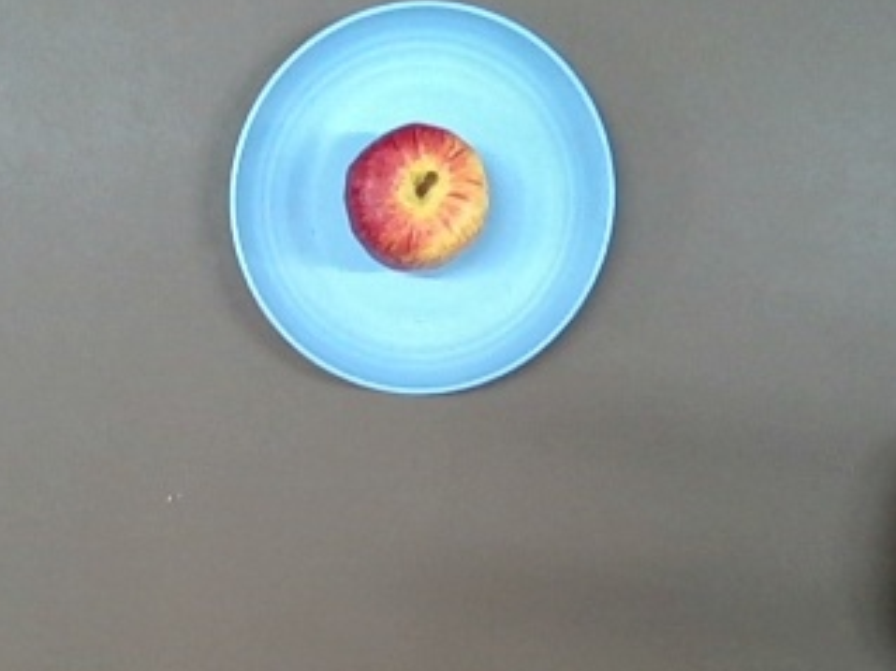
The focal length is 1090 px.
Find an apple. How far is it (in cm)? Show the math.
Pixel: (417, 186)
Edge pixels: (365, 247), (467, 146)
Span in pixels = √((467 - 365)² + (247 - 146)²) = 144 px
True span ≈ 6.8 cm
Depth = focal length × true span / span in pixels = 1090 × 6.8 / 144 = 51.5 cm
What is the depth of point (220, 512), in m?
0.626
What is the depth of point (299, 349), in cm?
57.6
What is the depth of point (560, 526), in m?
0.624
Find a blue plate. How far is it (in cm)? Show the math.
Pixel: (453, 65)
Edge pixels: (422, 1), (422, 391)
Span in pixels = 391 - 1 = 390 px
True span ≈ 19.9 cm
Depth = focal length × true span / span in pixels = 1090 × 19.9 / 390 = 55.6 cm
